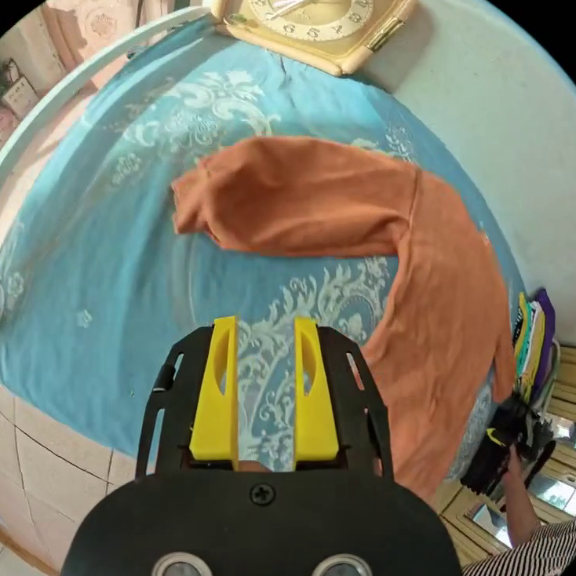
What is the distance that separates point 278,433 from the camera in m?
0.346

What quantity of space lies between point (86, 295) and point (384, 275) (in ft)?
1.816

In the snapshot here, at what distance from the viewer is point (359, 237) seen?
16.57 inches

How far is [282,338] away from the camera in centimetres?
36.5

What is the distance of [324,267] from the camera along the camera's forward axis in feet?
1.328

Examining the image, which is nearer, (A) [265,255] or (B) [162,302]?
(B) [162,302]

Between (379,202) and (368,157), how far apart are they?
0.336 ft

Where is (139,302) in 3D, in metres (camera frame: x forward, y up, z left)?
(0.285, -0.014, 0.223)

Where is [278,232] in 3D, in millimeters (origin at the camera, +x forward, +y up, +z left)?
(369, 93, 14)

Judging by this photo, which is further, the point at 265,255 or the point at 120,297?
the point at 265,255

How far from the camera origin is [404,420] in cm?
43.2

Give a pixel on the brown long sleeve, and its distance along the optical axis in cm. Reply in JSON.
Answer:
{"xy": [369, 252], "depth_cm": 44.0}

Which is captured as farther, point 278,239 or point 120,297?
point 278,239

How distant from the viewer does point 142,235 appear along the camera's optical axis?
0.295 metres

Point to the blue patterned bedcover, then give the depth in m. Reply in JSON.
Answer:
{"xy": [88, 274], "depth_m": 0.257}

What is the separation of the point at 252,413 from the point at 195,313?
196mm

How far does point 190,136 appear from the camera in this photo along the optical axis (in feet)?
1.101

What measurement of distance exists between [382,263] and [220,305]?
342mm

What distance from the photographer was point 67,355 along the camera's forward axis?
227 millimetres
